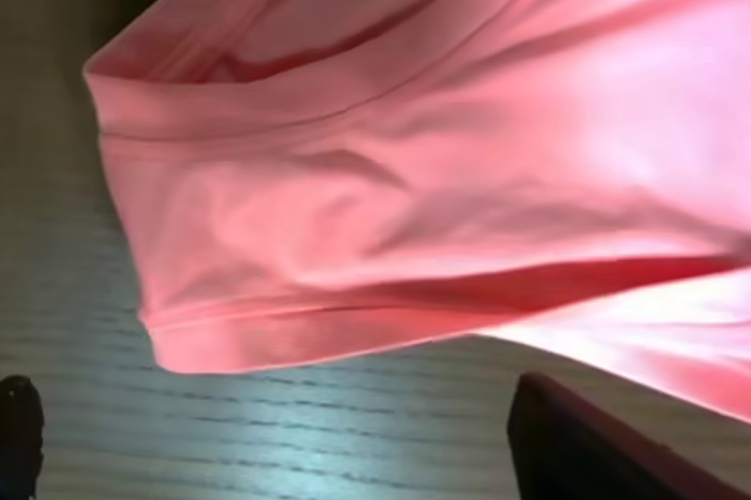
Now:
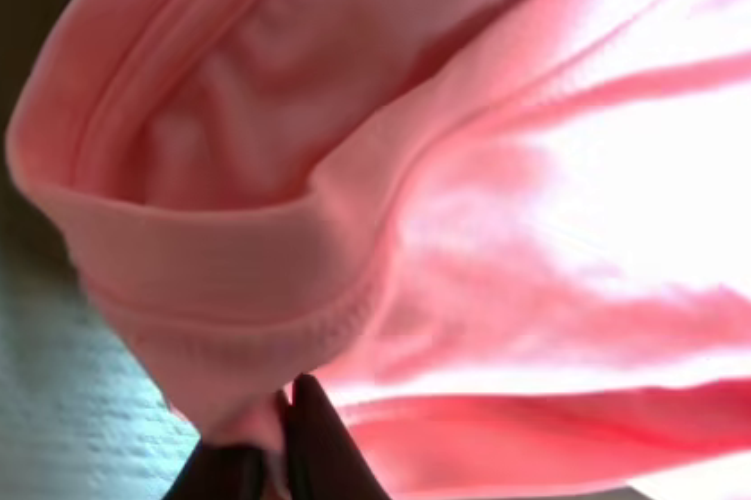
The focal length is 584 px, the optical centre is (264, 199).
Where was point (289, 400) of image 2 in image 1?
on the gripper
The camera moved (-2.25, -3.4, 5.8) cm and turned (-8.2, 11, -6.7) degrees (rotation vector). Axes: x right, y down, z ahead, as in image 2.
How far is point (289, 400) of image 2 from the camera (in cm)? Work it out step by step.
In image 1: it moves with the camera, so can't triangulate
Depth by eye ~ 8.3 cm
